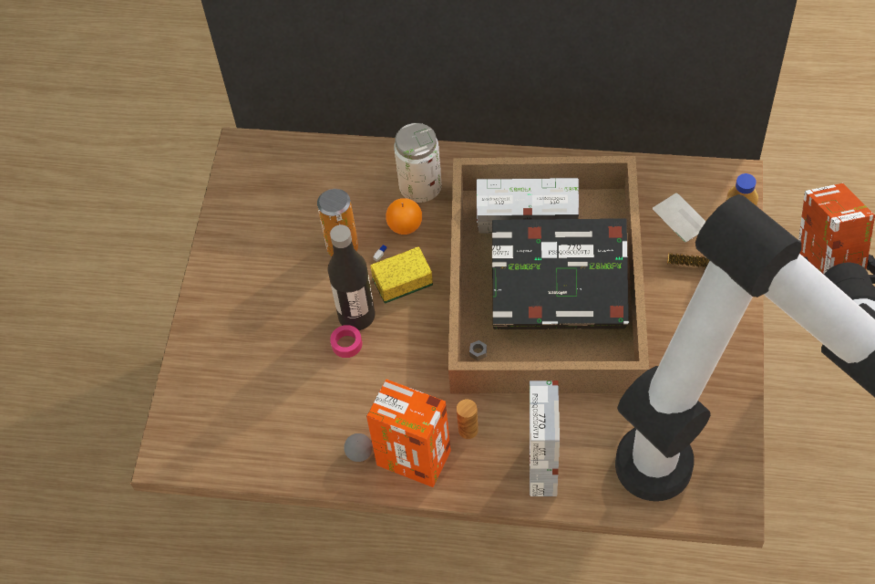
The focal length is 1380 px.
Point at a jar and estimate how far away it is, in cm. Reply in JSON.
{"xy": [417, 162], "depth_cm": 223.8}
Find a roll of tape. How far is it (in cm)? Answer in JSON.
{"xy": [343, 333], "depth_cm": 219.6}
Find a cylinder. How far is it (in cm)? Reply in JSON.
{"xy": [467, 419], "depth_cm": 204.0}
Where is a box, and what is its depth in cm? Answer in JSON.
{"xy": [409, 432], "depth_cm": 192.5}
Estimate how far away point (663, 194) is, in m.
2.318
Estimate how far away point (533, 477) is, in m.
1.984
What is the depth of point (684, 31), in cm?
222.6
